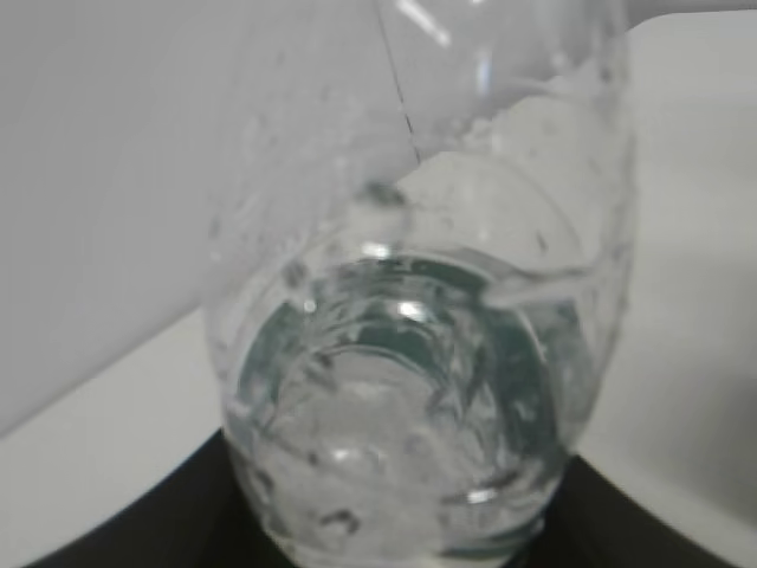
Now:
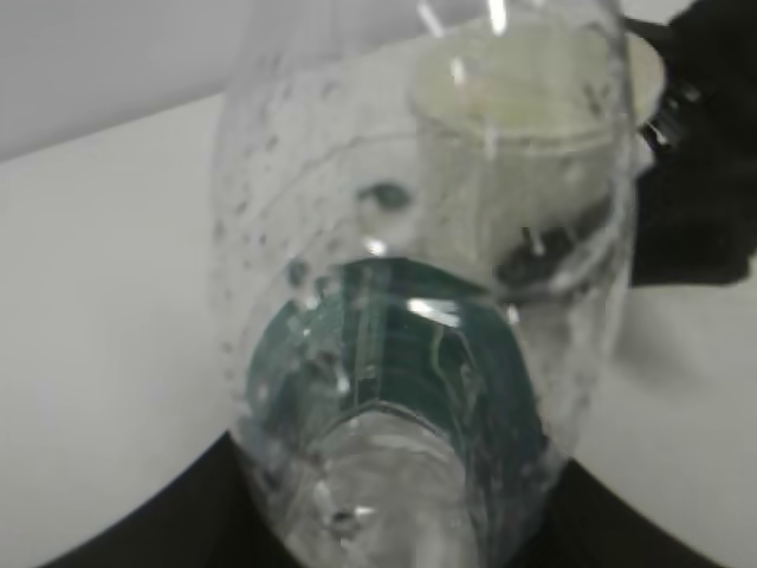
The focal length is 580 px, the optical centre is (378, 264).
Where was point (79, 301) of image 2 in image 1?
hidden
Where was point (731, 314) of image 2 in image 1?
out of view
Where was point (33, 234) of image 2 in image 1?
[168, 411]
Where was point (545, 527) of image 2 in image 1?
on the gripper
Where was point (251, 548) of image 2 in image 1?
on the gripper
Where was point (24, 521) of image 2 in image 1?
out of view
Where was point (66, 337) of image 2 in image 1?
hidden
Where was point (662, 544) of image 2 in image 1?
on the gripper
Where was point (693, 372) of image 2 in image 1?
out of view
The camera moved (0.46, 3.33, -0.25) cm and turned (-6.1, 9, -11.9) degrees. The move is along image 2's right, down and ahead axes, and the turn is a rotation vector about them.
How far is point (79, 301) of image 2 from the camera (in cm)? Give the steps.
Match in image 1: hidden, so can't triangulate
Depth ≈ 27.1 cm
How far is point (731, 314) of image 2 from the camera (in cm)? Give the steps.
Match in image 1: out of view, so can't triangulate
Depth ≈ 24.9 cm
